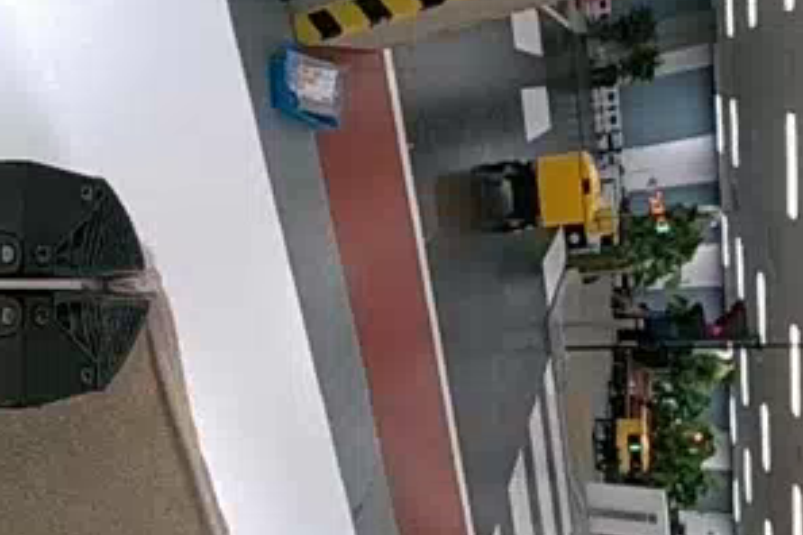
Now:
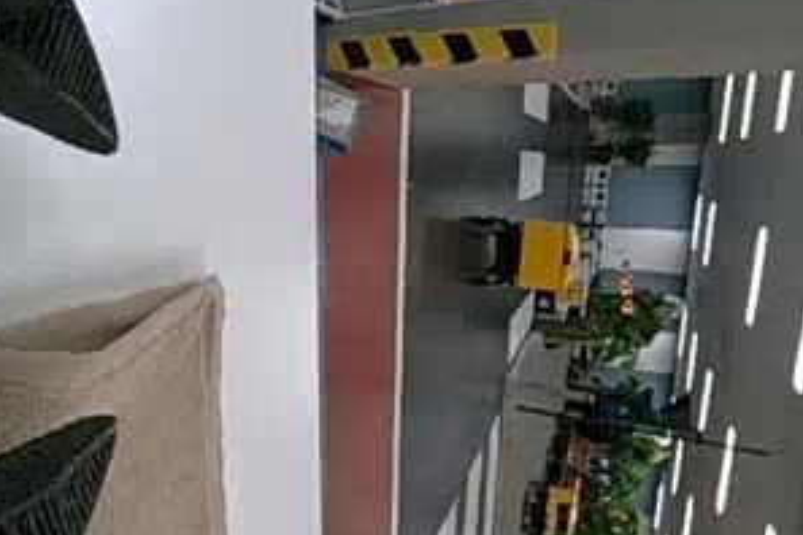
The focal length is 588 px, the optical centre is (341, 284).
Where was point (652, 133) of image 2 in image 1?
[655, 42]
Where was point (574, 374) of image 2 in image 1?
[619, 303]
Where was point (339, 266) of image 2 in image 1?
[353, 239]
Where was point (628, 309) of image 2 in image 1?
[663, 227]
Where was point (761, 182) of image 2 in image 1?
[779, 68]
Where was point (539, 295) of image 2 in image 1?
[568, 232]
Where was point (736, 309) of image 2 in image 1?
[777, 205]
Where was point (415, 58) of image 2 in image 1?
[385, 13]
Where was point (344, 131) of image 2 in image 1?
[330, 103]
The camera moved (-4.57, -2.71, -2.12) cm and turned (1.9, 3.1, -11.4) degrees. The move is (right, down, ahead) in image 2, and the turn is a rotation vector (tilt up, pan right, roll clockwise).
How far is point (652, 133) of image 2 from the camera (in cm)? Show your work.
Same point in image 1: (655, 42)
Lens distortion: small
Without the rotation = (655, 42) rotated by (-1.9, -3.1, 11.4) degrees = (650, 132)
Disparity in x = 650 - 652 = -2 px, too small to triangulate
Depth by eye ≈ 1295.8 cm
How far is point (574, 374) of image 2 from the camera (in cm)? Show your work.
Same point in image 1: (619, 303)
Lens distortion: small
Without the rotation = (619, 303) rotated by (-1.9, -3.1, 11.4) degrees = (571, 372)
Disparity in x = 571 - 574 = -3 px, too small to triangulate
Depth by eye ≈ 1044.4 cm
